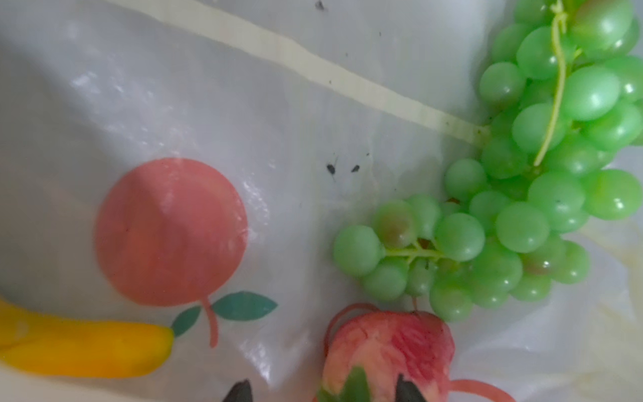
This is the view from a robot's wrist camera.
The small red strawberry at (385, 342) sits 4.9 inches from the camera.
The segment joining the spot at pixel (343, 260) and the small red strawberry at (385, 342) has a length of 1.3 inches.
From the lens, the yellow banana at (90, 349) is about 3.5 inches away.
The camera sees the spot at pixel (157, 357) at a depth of 4.0 inches.
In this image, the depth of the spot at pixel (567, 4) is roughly 5.3 inches.
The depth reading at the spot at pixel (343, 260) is 5.0 inches.
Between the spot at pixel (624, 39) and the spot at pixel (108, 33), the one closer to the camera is the spot at pixel (108, 33).
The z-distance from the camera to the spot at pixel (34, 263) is 3.4 inches.
